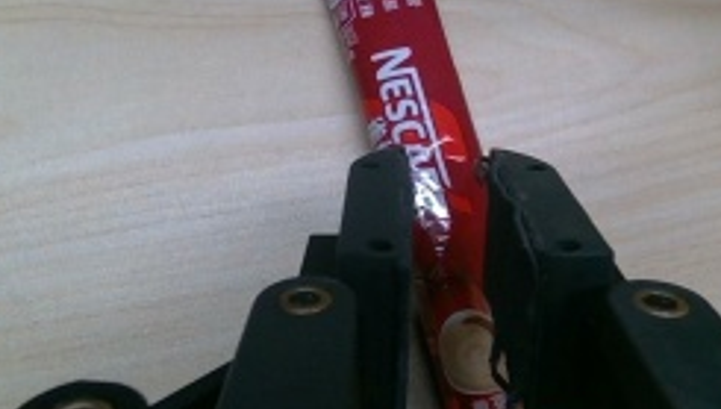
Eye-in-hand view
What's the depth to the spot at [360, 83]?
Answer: 13.5 cm
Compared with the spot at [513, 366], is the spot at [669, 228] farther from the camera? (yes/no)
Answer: yes
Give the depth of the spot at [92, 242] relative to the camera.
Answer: 12.3 cm
